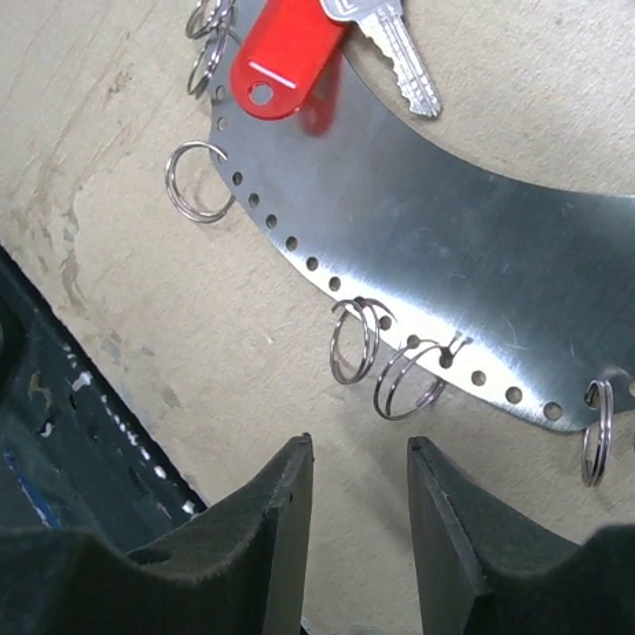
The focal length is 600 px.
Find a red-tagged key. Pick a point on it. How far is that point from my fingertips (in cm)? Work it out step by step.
Where the fingertips would meet: pixel (358, 484), depth ≈ 14.6 cm
Red-tagged key: pixel (294, 35), depth ≈ 15.6 cm
Ahead = object depth - fingertip depth = 15.6 - 14.6 = 1.0 cm
Right of the fingertips ≈ -1.7 cm
Down from the fingertips ≈ -11.6 cm
Straight-line distance = √(ahead² + right² + down²) = √(1.0² + (-1.7)² + (-11.6)²) = 11.8 cm
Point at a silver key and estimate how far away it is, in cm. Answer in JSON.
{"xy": [415, 85], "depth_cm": 15.2}
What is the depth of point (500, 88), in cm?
14.3
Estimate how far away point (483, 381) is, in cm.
14.7
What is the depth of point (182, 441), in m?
0.20
